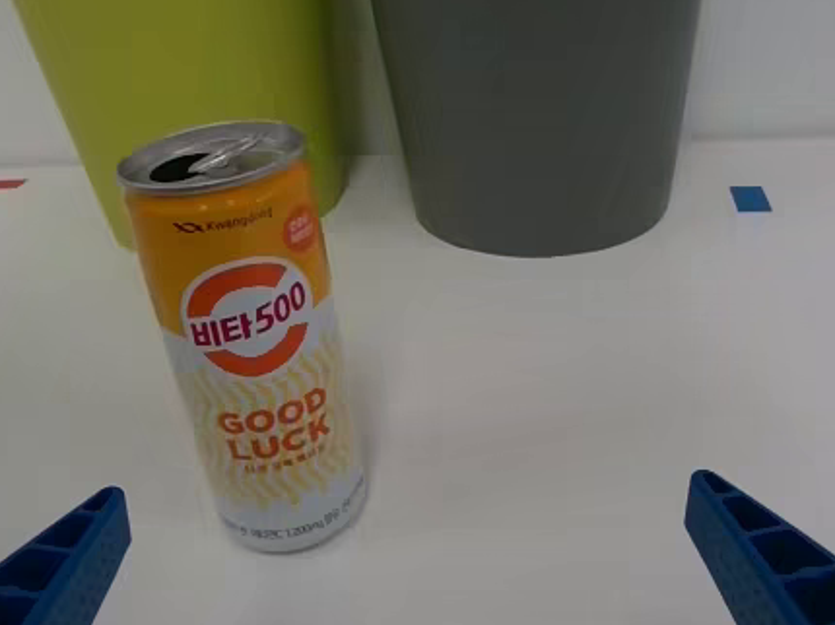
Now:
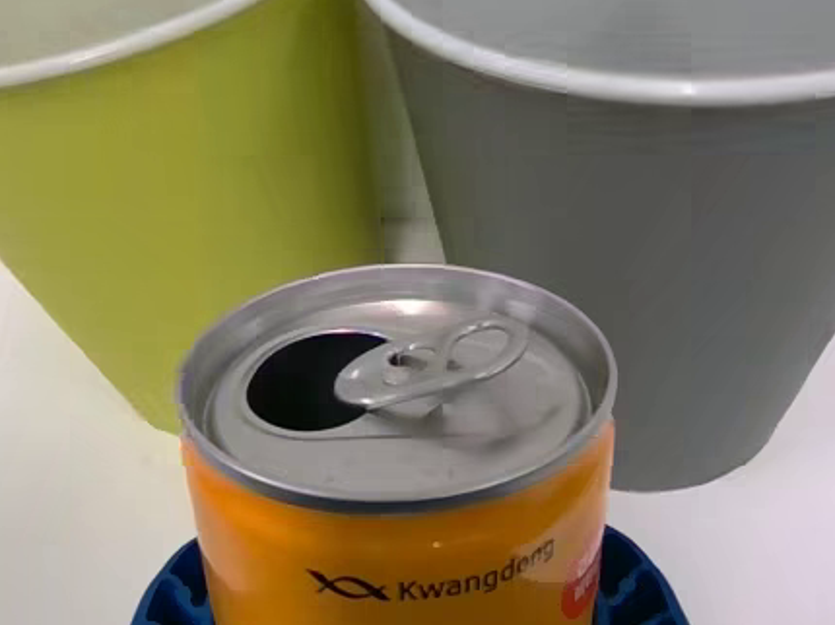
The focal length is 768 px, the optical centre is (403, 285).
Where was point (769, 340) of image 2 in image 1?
[612, 44]
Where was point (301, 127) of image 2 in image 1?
out of view
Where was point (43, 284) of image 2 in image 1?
[72, 50]
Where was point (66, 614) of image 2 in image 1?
[46, 346]
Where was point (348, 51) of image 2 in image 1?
out of view
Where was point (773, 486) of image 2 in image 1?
[655, 248]
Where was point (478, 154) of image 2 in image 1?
out of view
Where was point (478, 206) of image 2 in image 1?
out of view
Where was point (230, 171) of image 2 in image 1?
out of view
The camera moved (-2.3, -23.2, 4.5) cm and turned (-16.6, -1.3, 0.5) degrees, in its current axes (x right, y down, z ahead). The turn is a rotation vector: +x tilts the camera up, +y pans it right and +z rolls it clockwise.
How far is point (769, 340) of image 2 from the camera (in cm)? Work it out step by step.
Same point in image 1: (612, 44)
Lens distortion: small
With the camera's turn undone = (612, 44) rotated by (16.6, 1.3, -0.5) degrees = (661, -239)
Parallax in y = -239 − 340 = -579 px
Pixels from centre = -239 − 285 = -524 px
Depth = (focal length × move down − pixels from centre × move ahead) / parallax = (768 × (-23.2) − (-524) × 4.5) / (-579) = (-17817.6 − (-2358)) / (-579) = -15459.6 / (-579) = 26.7 cm
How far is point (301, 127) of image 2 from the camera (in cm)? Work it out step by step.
Same point in image 1: out of view, so can't triangulate
Depth by eye ≈ 28.5 cm
